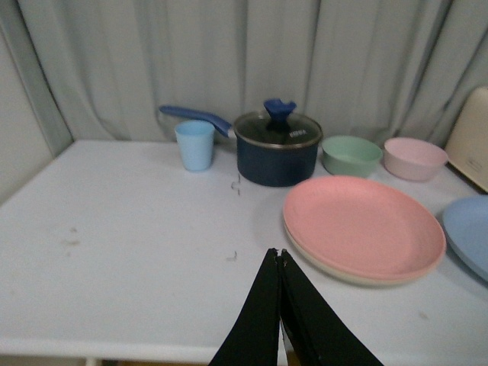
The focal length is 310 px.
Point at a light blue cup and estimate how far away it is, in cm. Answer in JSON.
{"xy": [194, 133], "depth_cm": 61.9}
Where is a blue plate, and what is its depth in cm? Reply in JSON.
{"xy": [465, 217], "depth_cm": 49.1}
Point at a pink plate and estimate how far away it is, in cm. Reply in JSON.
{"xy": [360, 229], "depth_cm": 46.4}
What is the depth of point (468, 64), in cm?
57.8
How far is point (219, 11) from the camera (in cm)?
53.1
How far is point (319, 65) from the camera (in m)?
0.577
